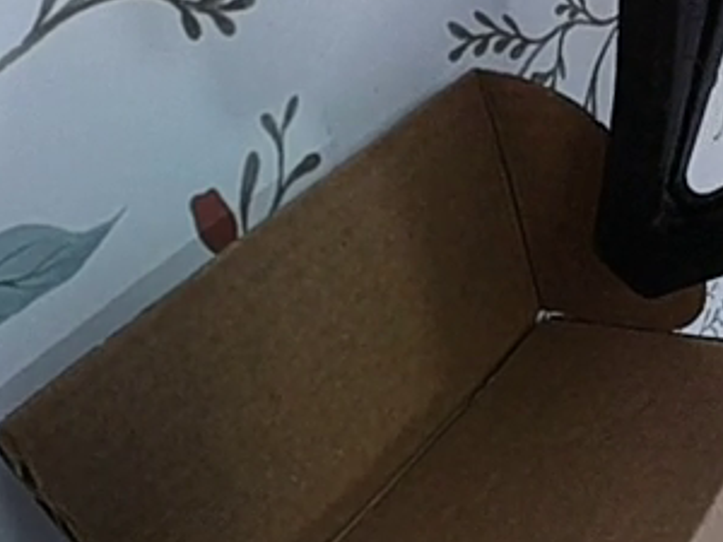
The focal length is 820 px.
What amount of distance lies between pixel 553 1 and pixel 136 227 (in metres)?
0.112

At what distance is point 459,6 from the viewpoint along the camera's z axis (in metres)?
0.157

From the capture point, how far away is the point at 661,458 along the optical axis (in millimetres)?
125

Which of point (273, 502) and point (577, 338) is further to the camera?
point (577, 338)

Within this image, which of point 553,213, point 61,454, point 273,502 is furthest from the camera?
point 553,213

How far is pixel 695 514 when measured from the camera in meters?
0.113

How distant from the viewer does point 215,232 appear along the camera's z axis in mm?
124

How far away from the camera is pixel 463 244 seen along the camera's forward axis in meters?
0.151

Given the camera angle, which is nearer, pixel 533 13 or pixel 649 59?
pixel 649 59

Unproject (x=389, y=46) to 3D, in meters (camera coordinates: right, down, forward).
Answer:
(0.005, -0.041, 0.145)

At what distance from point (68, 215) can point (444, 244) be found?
68 mm

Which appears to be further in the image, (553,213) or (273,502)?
(553,213)

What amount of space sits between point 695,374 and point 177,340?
89 mm

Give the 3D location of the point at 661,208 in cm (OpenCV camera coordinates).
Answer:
(5.0, -1.1, 13.1)

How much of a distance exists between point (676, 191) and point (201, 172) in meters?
0.080

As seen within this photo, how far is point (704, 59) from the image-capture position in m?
0.127

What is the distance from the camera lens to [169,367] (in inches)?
4.51

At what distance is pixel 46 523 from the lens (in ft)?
0.352

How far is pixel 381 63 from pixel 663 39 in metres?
0.053

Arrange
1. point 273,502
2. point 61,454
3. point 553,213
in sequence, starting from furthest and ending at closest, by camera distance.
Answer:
1. point 553,213
2. point 273,502
3. point 61,454

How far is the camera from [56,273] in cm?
10.8

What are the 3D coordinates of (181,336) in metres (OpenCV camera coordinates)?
(-0.026, 0.009, 0.115)
